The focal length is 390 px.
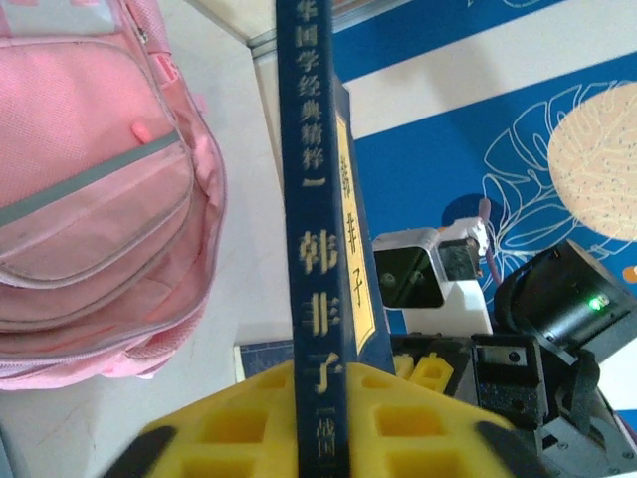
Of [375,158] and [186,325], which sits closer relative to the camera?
[186,325]

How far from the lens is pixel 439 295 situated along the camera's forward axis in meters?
0.219

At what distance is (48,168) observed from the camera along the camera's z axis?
10.03 inches

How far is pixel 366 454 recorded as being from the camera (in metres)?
0.056

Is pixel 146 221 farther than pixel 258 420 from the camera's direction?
Yes

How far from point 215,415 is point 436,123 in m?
0.702

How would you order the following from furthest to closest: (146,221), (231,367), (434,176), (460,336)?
(434,176)
(231,367)
(146,221)
(460,336)

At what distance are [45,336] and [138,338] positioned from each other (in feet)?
0.226

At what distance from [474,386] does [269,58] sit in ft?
2.475

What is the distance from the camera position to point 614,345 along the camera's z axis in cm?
24.8

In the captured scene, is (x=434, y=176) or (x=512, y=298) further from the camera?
(x=434, y=176)

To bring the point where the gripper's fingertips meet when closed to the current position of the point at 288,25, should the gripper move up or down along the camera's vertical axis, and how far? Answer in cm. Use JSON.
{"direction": "up", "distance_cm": 7.0}

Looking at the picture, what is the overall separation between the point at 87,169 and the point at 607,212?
2.289 ft

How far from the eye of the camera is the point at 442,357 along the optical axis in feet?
0.659

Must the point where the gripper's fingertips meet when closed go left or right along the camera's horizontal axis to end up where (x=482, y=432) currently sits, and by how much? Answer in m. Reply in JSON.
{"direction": "right", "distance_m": 0.024}

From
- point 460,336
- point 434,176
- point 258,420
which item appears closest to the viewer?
point 258,420

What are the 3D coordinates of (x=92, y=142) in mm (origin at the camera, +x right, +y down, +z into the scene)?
(-169, -71, 289)

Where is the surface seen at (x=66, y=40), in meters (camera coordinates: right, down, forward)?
(-0.189, -0.148, 0.290)

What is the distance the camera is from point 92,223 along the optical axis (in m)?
0.269

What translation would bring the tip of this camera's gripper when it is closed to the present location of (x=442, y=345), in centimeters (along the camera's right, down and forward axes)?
(6.5, 2.3, 11.8)

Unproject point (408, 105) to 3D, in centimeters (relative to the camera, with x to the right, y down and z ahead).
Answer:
(16.2, -24.1, 70.5)

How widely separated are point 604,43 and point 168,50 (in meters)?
0.631

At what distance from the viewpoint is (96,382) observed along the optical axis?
0.318 meters

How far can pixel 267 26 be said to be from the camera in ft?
2.435

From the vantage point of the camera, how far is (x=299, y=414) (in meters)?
0.062

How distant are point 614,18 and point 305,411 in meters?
0.778

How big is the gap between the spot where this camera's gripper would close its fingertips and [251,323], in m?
0.468
